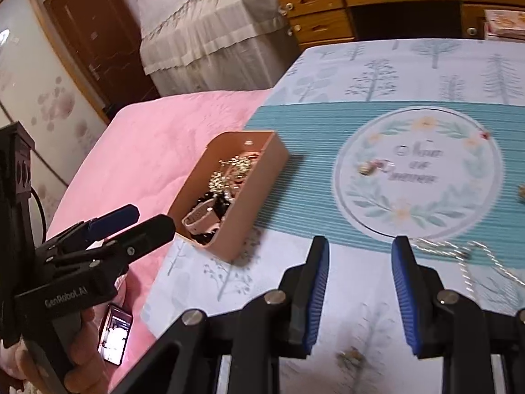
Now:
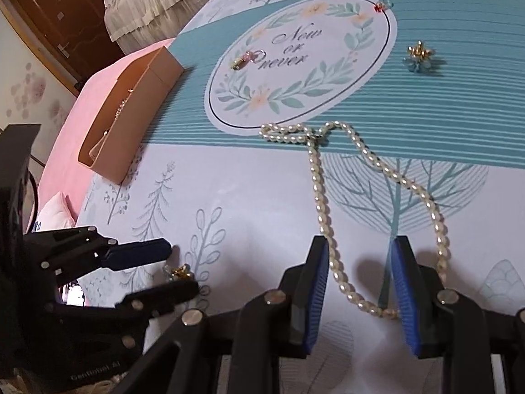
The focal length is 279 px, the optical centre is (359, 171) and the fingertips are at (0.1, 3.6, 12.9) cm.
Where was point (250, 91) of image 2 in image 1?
[389, 202]
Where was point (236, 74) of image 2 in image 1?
[365, 179]
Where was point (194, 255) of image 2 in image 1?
[362, 341]
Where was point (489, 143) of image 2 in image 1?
out of view
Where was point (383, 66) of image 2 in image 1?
[499, 196]
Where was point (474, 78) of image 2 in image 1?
out of view
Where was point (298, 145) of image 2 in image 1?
[449, 258]
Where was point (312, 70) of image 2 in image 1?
[444, 192]
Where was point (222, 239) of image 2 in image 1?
[392, 328]
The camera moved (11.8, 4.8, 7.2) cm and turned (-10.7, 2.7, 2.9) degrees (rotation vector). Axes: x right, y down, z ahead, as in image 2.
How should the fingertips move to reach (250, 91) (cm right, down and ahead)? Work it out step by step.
Match in image 1: (389, 202)
Lens distortion: too large to triangulate
Depth: about 23.3 cm
Right of the camera: about -10.0 cm
Down from the camera: about -7.3 cm
From the fingertips = (right, down, depth) - fingertips = (-10.0, -7.3, 23.3) - (0.1, 3.6, 12.9) = (-10.1, -10.9, 10.4) cm
Between the fingers? no
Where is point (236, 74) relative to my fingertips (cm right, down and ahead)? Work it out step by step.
Match in image 1: (365, 179)
Lens distortion: too large to triangulate
Depth: about 25.5 cm
Right of the camera: about -12.7 cm
Down from the camera: about -10.1 cm
From the fingertips = (right, down, depth) - fingertips = (-12.7, -10.1, 25.5) - (0.1, 3.6, 12.9) = (-12.8, -13.7, 12.6) cm
Between the fingers? no
